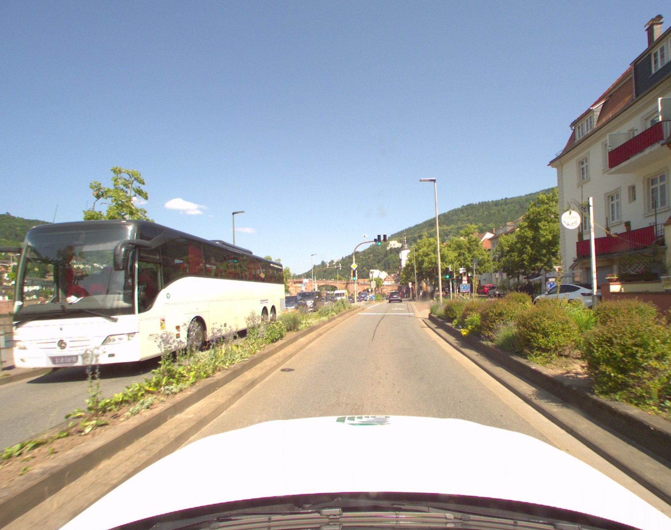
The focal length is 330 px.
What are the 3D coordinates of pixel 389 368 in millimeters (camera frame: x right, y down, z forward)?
(1068, 2030, 6368)

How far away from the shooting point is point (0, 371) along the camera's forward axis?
8.38 m

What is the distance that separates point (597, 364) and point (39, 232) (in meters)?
10.2

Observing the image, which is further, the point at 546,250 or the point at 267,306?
the point at 546,250

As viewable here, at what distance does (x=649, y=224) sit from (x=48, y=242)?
23591mm

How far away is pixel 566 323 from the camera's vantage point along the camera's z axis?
17.0 feet

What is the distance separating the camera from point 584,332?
354 centimetres

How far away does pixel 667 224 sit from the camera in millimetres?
13022

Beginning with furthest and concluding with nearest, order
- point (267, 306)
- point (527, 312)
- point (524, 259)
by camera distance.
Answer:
1. point (524, 259)
2. point (267, 306)
3. point (527, 312)

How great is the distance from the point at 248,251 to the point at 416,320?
8482 millimetres

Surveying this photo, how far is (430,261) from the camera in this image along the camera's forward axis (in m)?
42.6

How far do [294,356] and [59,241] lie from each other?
5.59 metres

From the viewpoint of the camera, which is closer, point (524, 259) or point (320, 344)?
point (320, 344)

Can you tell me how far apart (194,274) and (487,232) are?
262 ft

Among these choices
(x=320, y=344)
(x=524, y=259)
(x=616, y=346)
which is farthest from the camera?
(x=524, y=259)

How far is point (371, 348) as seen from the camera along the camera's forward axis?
8522 millimetres

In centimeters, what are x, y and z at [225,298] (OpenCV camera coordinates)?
(-362, 113, 1126)

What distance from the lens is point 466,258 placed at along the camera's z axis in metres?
43.9

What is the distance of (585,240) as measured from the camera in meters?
17.3

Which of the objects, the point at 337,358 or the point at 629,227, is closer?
the point at 337,358

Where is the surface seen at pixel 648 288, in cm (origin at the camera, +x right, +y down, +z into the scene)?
(1134, 83, 1121)

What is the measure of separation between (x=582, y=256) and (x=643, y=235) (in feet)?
11.9

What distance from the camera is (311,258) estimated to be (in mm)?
47331
